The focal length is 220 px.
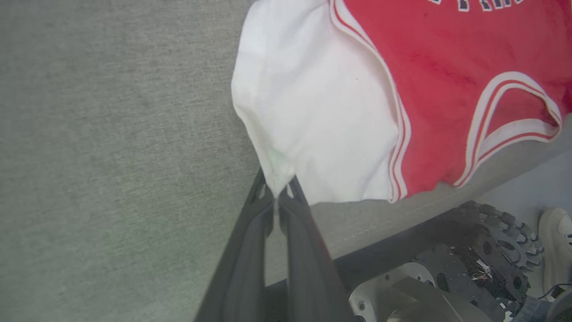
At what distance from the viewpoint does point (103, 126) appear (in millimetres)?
117

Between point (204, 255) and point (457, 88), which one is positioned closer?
point (204, 255)

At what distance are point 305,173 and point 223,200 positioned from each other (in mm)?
52

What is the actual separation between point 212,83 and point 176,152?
4.6 centimetres

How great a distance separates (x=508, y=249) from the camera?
39.9 cm

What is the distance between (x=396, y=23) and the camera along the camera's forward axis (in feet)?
0.527

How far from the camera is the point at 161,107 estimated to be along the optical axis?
0.124 metres

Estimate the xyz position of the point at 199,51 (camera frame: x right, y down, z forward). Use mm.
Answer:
(-51, -62, 131)

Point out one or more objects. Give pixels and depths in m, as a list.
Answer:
- garment (447,90): 0.169 m

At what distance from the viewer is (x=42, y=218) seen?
0.354ft

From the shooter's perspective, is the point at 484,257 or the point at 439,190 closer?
the point at 439,190

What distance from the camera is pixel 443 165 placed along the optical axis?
16.4 cm

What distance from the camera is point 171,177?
0.409 feet

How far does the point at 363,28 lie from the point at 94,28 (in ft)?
0.543

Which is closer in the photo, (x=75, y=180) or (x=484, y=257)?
(x=75, y=180)

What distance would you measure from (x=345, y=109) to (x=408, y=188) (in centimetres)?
7.4

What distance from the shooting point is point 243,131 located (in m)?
0.135

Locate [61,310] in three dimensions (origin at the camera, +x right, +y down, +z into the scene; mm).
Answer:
(-120, 84, 108)
